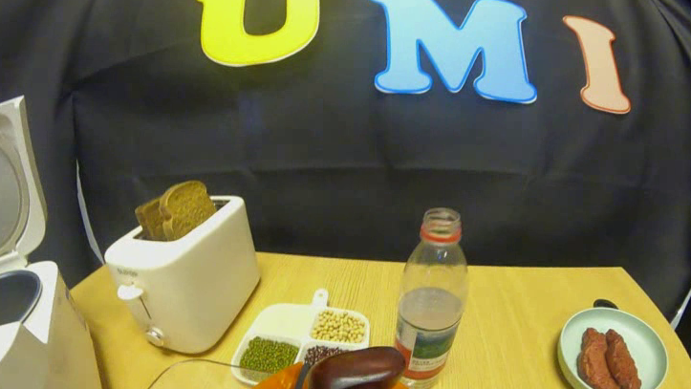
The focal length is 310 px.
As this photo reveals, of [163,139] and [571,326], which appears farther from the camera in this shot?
[163,139]

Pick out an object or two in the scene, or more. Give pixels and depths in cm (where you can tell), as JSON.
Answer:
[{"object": "plastic bottle", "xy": [430, 305], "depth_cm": 23.0}, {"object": "wooden spoon", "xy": [347, 381], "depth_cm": 6.8}, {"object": "white toaster", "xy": [189, 276], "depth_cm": 29.2}, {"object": "cooker", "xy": [8, 362]}]

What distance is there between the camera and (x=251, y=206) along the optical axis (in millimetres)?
668

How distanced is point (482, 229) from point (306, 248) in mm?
387

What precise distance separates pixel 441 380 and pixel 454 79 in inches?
22.57

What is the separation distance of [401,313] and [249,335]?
217 millimetres

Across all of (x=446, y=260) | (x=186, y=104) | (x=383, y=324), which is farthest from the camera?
(x=186, y=104)

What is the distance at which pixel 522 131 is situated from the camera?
539 mm

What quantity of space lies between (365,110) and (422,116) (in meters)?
0.11

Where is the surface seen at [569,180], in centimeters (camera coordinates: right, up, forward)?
(47.8, 5.5, 53.2)

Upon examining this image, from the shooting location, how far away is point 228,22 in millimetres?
564

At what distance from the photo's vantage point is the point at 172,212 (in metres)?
0.32

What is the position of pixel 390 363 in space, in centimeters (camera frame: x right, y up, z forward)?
(1.4, -5.3, 7.4)

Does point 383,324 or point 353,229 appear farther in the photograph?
point 353,229

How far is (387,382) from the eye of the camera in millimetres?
70

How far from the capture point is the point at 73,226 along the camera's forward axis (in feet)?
2.47

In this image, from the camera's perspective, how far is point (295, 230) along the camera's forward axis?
66.7cm

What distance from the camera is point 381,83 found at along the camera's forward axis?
0.57 m
